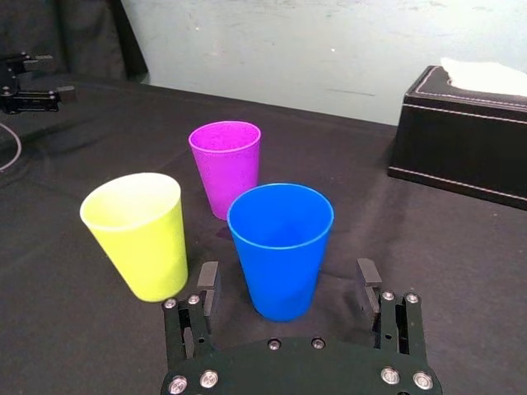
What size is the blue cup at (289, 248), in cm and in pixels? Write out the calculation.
Real size: about 8.9 cm
Opposite edges: (270, 184), (308, 306)
Apparent size = sqrt((308 - 270)^2 + (306 - 184)^2) = 128 px
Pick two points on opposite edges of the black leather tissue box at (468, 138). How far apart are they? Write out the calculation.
Real size: about 10.0 cm
Opposite edges: (455, 192), (480, 92)
Apparent size = sqrt((480 - 455)^2 + (192 - 92)^2) = 103 px
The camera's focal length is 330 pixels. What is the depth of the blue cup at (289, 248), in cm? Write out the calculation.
Distance from the camera = focal length * real size / apparent size = 330 * 8.9 / 128 = 22.9 cm
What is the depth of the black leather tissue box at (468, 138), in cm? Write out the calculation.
Distance from the camera = focal length * real size / apparent size = 330 * 10.0 / 103 = 32.0 cm
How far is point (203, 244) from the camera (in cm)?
29.4
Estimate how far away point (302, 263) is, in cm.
18.2
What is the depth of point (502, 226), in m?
0.298
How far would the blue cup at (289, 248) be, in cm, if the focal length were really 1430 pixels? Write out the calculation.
Distance from the camera = focal length * real size / apparent size = 1430 * 8.9 / 128 = 99.4 cm
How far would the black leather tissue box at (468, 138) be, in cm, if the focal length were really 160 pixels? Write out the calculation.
Distance from the camera = focal length * real size / apparent size = 160 * 10.0 / 103 = 15.5 cm
